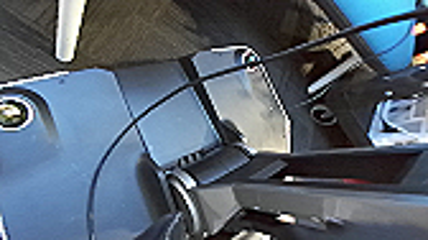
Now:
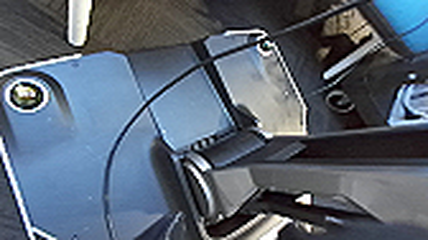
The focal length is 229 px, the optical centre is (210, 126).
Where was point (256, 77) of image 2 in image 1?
[241, 93]
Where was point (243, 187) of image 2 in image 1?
[227, 206]
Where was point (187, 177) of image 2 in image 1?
[171, 192]
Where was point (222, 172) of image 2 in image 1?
[207, 190]
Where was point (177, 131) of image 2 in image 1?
[163, 147]
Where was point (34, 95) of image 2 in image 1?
[18, 113]
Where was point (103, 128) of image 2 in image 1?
[88, 146]
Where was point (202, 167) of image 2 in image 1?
[187, 183]
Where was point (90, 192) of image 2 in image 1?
[74, 212]
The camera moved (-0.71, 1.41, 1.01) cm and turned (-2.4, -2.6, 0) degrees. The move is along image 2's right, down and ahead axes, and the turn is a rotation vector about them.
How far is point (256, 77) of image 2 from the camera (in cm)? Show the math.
Match in image 1: (241, 93)
Lens distortion: small
With the camera's turn undone = (241, 93) rotated by (2.4, 2.6, 0) degrees = (252, 83)
Disparity in y = 83 - 77 = 6 px, too small to triangulate
Depth by eye ≈ 61.2 cm
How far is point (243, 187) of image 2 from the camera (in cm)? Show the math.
Match in image 1: (227, 206)
Lens distortion: small
With the camera's turn undone = (227, 206) rotated by (2.4, 2.6, 0) degrees = (237, 196)
Disparity in y = 196 - 187 = 9 px, too small to triangulate
Depth by eye ≈ 32.6 cm
